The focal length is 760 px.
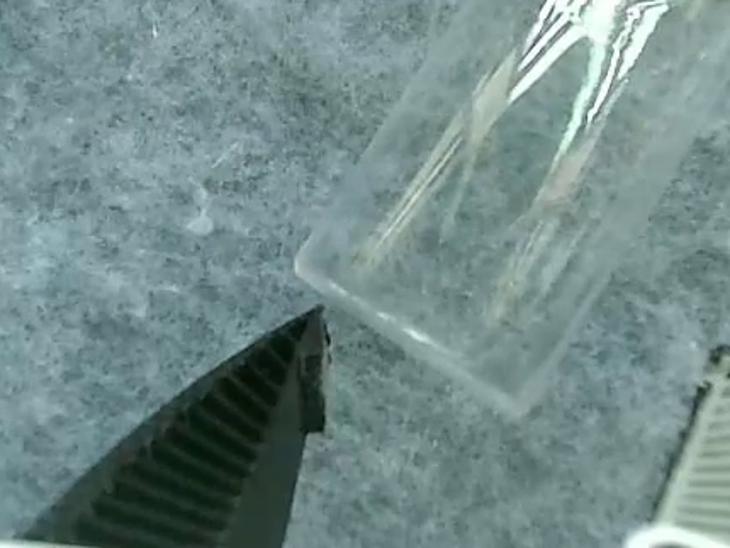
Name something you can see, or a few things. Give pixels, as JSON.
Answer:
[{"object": "clear bottle", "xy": [554, 104]}]

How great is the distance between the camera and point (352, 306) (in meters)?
0.14

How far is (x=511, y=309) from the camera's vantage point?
138 millimetres

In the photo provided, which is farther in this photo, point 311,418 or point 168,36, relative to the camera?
point 168,36

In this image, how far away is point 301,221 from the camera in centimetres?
14.0

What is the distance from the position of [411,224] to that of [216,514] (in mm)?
66

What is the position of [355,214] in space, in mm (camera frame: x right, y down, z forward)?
(-2, -11, 140)

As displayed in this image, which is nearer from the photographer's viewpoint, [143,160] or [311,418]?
[311,418]

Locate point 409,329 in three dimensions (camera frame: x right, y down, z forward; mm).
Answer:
(8, 10, 138)

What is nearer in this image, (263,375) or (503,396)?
(263,375)

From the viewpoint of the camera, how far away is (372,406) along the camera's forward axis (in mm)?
138

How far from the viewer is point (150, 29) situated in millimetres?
144

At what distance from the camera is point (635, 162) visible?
138 mm

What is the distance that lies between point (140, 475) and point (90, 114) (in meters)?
0.08

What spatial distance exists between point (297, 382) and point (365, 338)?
0.082 ft

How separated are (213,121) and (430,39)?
44 mm

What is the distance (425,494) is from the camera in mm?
137

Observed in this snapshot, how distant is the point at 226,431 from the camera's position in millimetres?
102
